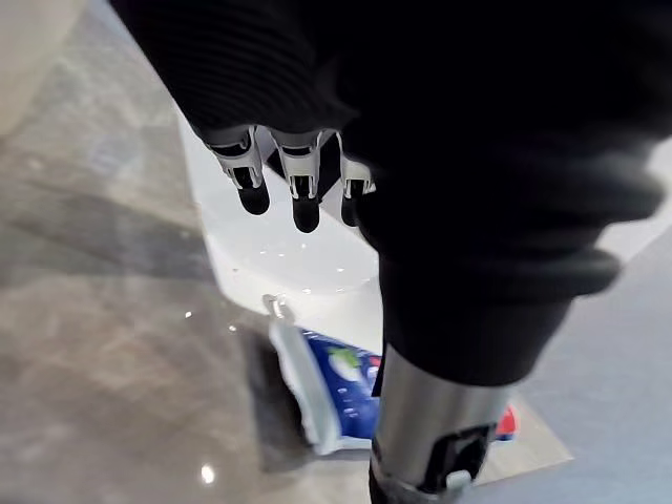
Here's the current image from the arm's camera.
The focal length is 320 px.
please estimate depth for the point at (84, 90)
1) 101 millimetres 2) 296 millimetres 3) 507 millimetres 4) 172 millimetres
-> 4)
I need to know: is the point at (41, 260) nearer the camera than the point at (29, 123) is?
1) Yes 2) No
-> 1)
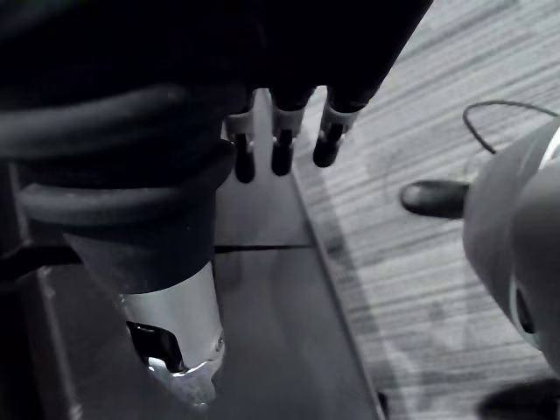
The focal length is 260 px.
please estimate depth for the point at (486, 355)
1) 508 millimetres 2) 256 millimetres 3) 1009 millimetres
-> 1)
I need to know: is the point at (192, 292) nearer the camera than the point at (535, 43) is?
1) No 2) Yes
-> 2)
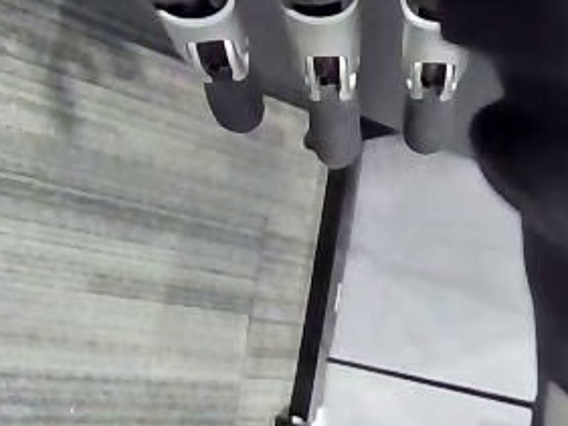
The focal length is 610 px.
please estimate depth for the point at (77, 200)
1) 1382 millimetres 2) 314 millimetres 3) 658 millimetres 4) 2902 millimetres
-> 3)
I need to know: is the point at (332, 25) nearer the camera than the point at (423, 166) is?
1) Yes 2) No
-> 1)
